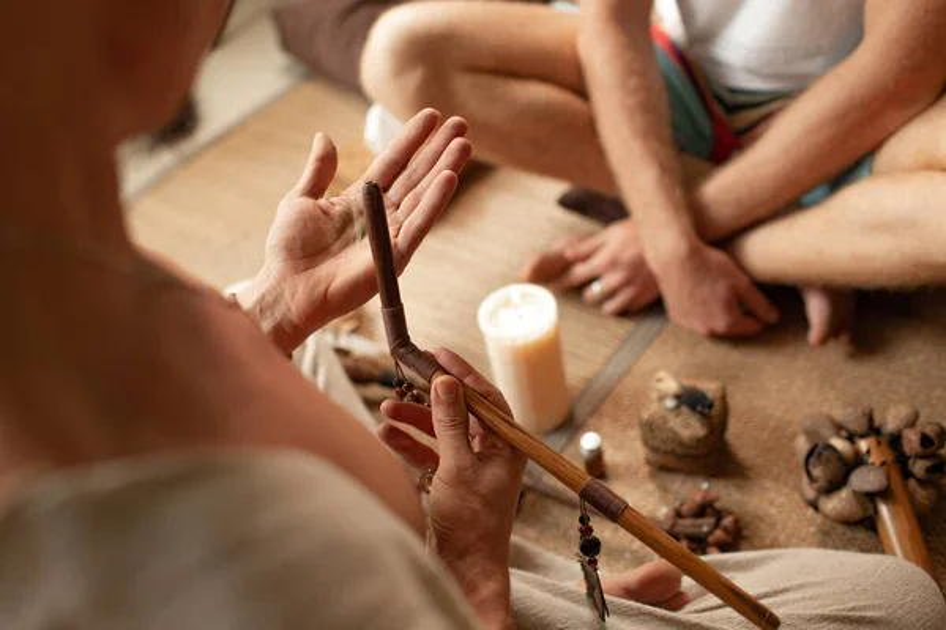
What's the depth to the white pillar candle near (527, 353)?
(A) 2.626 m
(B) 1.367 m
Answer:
(B) 1.367 m
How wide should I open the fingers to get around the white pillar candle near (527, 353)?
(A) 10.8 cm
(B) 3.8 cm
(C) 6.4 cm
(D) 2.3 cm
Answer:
(C) 6.4 cm
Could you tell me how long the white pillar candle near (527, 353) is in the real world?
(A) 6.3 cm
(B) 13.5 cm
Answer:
(B) 13.5 cm
